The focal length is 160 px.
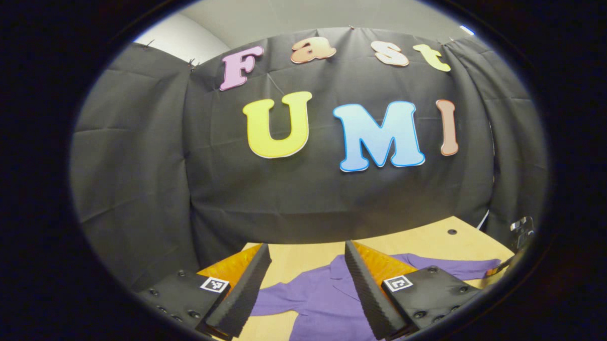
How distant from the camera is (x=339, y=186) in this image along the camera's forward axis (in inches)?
26.04

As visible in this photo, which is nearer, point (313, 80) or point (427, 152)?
point (427, 152)

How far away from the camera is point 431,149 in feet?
1.870

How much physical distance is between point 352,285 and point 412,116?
2.574 ft

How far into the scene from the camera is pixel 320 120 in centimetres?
66.6

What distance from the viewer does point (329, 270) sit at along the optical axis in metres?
0.456

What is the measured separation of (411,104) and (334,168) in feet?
1.643

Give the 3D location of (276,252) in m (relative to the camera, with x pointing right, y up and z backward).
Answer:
(-0.128, -0.426, -0.644)

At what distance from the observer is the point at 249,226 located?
30.15 inches

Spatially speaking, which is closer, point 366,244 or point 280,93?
point 366,244

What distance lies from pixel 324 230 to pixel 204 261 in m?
0.931

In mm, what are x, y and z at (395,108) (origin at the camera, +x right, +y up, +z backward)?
(400, 309, -573)

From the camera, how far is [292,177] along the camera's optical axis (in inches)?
27.55

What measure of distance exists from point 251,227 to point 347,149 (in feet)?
2.115

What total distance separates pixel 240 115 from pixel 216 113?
0.589 feet

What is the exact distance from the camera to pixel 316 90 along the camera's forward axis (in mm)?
667

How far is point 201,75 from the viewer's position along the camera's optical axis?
77.3 centimetres

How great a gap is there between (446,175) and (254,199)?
994 mm

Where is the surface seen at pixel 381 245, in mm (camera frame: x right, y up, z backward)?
(341, -377, -573)

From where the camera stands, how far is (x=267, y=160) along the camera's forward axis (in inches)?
28.36
